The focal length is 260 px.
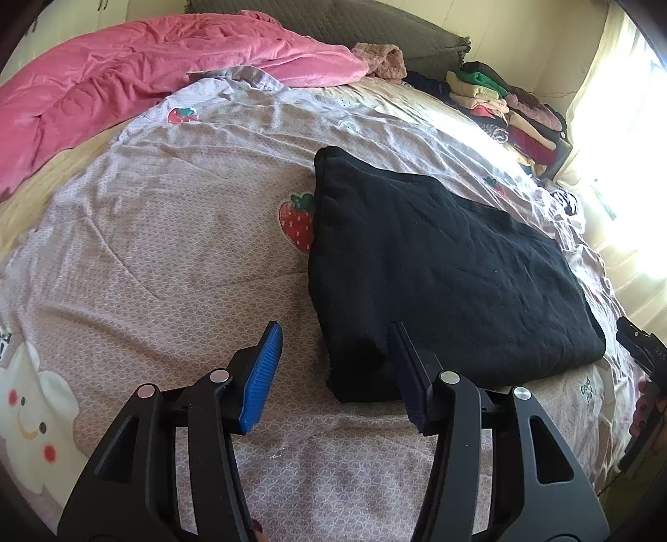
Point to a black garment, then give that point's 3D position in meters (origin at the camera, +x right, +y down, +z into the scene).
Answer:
(438,267), at (0.077, 0.001, 0.175)

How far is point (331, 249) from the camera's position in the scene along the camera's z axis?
0.502 feet

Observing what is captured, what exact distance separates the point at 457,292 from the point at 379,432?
0.108 metres

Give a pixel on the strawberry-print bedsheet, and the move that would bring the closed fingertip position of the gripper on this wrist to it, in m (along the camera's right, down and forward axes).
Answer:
(167, 250), offset (-0.118, -0.045, 0.025)

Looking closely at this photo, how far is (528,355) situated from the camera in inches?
5.96

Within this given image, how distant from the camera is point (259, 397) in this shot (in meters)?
0.079

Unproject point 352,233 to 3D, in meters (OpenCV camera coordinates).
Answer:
(0.013, -0.021, 0.167)

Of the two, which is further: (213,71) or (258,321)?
(213,71)

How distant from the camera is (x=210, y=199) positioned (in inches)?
7.72

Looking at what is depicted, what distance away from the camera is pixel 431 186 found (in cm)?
24.8

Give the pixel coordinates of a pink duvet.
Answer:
(146, 75)

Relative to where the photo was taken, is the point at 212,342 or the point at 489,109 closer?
the point at 212,342

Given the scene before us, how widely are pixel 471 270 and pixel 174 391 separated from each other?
21.1 cm

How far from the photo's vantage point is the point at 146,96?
33.7cm

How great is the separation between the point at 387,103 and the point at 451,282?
0.775 meters

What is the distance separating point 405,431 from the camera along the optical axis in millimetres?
117

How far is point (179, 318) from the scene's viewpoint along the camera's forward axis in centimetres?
13.0

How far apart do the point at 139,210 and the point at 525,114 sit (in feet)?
6.884

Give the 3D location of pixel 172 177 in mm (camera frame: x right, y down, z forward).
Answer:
(-155, -85, 202)

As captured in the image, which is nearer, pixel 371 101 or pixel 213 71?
pixel 213 71
